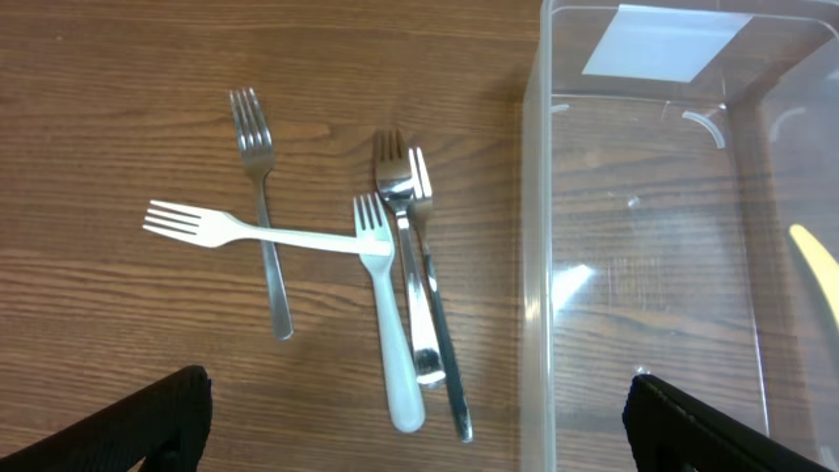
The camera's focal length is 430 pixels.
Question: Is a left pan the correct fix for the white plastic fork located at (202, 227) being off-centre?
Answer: Yes

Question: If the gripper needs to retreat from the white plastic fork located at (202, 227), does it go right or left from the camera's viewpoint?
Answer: Right

